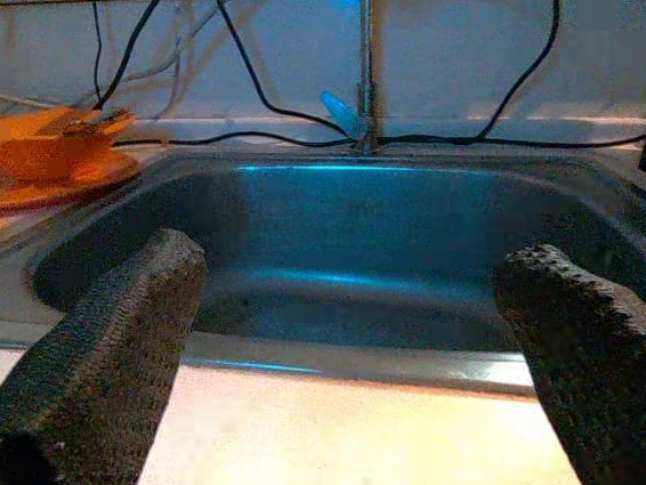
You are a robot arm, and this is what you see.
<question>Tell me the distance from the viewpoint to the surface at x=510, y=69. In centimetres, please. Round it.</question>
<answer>Somewhere near 56 cm.</answer>
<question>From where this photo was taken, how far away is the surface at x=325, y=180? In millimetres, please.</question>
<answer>I'd estimate 555 mm.</answer>
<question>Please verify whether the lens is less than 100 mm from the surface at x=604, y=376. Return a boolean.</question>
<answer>True</answer>
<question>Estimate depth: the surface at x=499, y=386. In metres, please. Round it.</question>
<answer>I'd estimate 0.19 m.</answer>
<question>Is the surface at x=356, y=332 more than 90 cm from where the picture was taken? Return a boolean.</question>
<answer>False</answer>
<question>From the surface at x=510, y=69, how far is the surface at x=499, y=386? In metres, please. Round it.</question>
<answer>roughly 0.48 m</answer>
